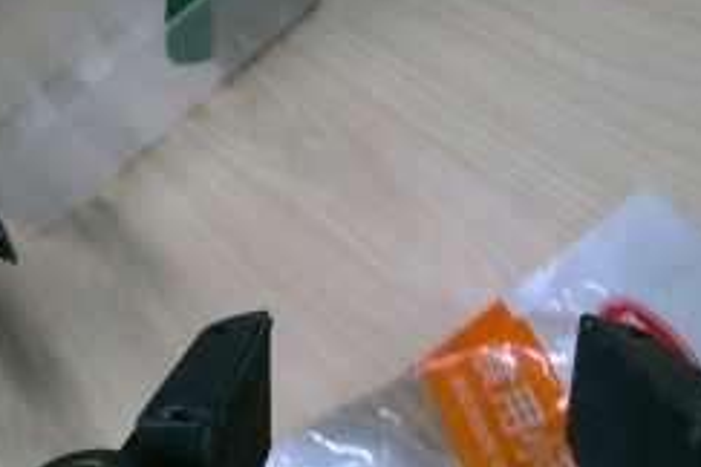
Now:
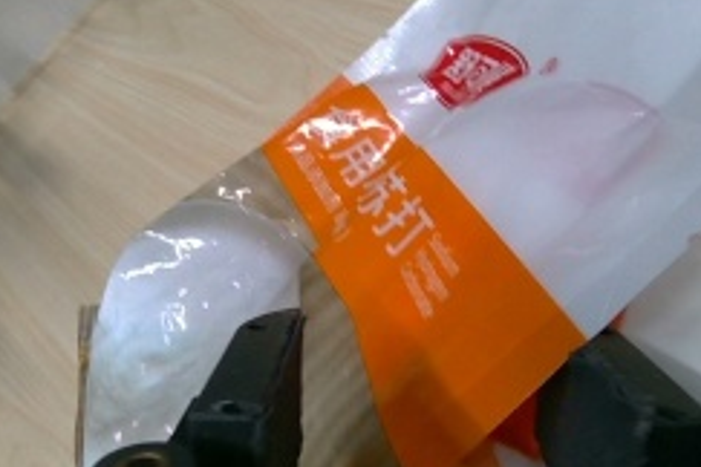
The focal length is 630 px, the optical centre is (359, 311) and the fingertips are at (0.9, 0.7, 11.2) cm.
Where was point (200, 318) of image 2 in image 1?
out of view
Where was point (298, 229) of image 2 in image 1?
[453, 465]
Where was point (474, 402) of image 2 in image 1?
out of view
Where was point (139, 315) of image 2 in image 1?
out of view
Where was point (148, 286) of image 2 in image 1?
out of view
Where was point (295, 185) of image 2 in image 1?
[454, 420]
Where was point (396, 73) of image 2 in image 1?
[554, 313]
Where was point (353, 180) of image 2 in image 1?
[511, 427]
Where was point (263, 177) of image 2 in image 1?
[423, 403]
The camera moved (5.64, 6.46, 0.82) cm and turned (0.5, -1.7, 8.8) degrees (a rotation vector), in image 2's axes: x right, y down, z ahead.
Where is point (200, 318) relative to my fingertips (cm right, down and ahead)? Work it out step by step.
Same point in image 1: out of view, so can't triangulate
Depth ≈ 15.7 cm
Right of the camera = (x - centre x) × depth / focal length = (200 - 359) × 15.7 / 630 = -4.0 cm
Down from the camera = (y - centre y) × depth / focal length = (318 - 311) × 15.7 / 630 = 0.2 cm
Offset = (right, down, depth) - fingertips = (-4.0, 0.2, 15.7) - (0.9, 0.7, 11.2) = (-4.9, -0.5, 4.5) cm
Between the fingers? no
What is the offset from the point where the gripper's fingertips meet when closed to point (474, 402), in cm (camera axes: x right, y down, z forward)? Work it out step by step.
Same point in image 1: out of view, so can't triangulate
Depth ≈ 10.4 cm
Right of the camera = (x - centre x) × depth / focal length = (474 - 359) × 10.4 / 630 = 1.9 cm
Down from the camera = (y - centre y) × depth / focal length = (402 - 311) × 10.4 / 630 = 1.5 cm
Offset = (right, down, depth) - fingertips = (1.9, 1.5, 10.4) - (0.9, 0.7, 11.2) = (1.0, 0.8, -0.8) cm
Between the fingers? yes
